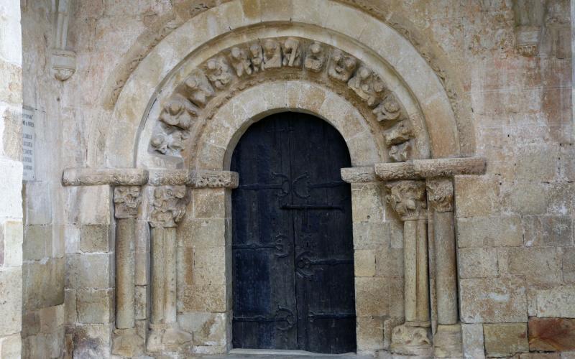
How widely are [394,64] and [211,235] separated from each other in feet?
7.05

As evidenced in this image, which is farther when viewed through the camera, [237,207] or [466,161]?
[237,207]

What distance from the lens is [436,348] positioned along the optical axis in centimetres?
568

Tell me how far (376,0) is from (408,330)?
268cm

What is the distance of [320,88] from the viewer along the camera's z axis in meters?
6.40

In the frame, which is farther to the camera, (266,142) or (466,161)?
(266,142)

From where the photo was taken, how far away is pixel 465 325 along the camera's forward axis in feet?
18.4

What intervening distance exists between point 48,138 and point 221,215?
159 cm

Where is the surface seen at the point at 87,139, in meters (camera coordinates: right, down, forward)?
(-1.71, -0.34, 6.29)

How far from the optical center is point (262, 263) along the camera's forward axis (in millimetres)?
6641

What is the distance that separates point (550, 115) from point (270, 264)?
270cm

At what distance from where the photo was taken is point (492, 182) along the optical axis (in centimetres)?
566

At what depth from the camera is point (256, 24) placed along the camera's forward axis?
618 cm

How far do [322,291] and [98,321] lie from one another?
75.9 inches

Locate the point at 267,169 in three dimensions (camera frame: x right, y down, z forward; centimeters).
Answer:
(-19, -9, 668)

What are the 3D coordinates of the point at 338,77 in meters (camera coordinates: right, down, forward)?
(0.44, -0.86, 6.24)

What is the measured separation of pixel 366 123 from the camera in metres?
6.29

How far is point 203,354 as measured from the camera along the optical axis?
636 centimetres

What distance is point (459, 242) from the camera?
5652 mm

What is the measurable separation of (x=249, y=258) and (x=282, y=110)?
4.48 feet
